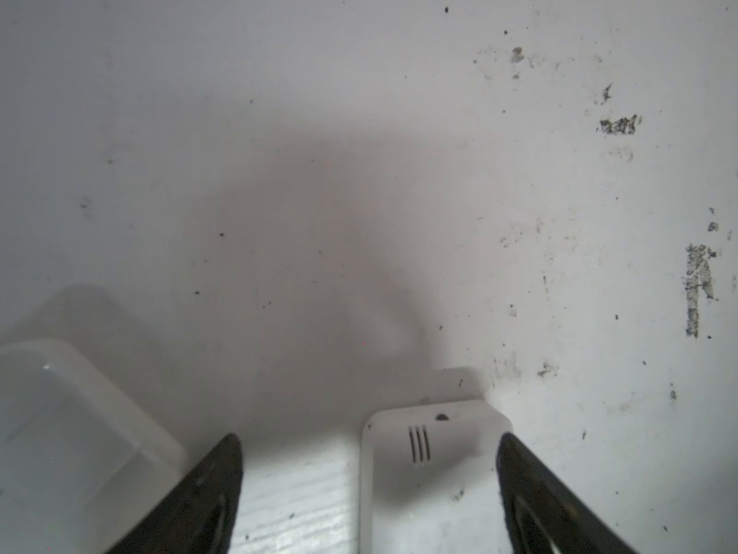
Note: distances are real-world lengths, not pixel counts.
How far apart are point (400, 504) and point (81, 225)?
0.122 m

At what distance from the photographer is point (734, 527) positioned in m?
0.176

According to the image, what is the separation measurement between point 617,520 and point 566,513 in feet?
0.420

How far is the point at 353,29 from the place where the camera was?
4.23 inches

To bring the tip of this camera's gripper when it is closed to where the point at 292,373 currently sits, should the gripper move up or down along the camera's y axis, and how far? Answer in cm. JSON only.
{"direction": "up", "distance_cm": 1.9}

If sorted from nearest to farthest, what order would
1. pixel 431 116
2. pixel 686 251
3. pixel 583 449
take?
pixel 431 116 → pixel 583 449 → pixel 686 251

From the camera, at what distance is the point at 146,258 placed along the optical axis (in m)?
0.090

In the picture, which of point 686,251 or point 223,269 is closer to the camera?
point 223,269

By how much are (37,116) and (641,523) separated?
0.278 meters

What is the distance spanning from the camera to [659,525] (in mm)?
158

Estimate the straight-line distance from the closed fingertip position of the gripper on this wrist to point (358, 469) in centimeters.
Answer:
2.2

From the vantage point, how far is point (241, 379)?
3.89 inches

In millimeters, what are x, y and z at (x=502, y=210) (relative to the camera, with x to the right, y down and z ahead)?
(54, -25, 127)

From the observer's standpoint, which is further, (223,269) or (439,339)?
(439,339)

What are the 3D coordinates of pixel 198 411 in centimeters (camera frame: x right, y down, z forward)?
(-5.2, 3.8, 9.5)

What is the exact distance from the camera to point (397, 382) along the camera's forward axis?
11.5 centimetres

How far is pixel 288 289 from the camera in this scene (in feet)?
0.337

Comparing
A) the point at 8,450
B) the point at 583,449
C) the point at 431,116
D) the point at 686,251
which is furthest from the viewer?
the point at 686,251

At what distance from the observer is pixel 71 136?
0.084 m

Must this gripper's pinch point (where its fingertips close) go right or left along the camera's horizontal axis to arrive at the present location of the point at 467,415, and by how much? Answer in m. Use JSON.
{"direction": "right", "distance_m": 0.037}

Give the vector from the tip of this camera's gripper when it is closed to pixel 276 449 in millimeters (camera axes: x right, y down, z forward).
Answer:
(-29, 4, 7)

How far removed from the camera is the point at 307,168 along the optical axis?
10.4cm

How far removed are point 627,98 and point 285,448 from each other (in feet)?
0.679

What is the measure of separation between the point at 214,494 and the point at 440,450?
0.224 feet

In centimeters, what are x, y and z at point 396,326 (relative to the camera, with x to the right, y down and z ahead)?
(1.0, 1.7, 11.4)

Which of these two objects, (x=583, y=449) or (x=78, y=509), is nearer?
(x=78, y=509)
